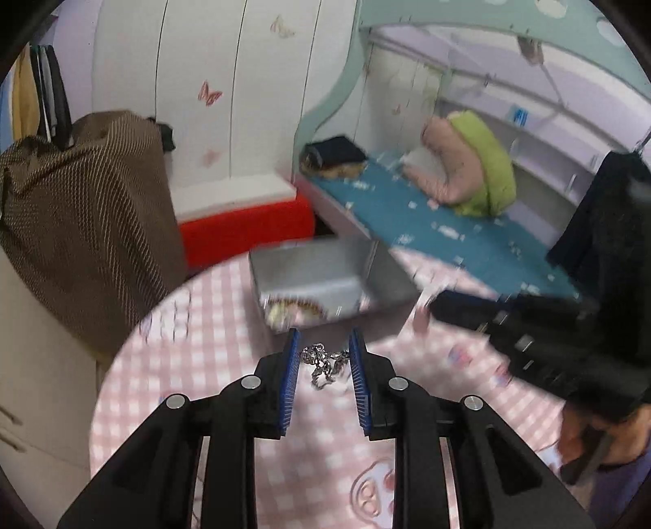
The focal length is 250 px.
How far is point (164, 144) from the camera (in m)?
0.86
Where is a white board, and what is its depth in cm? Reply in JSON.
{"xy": [261, 70], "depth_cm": 96.0}
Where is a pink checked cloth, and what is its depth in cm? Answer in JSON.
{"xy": [324, 476], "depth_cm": 15.1}
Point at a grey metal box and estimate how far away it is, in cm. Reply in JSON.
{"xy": [328, 270], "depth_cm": 29.3}
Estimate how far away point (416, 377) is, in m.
0.23
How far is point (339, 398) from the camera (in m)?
0.21
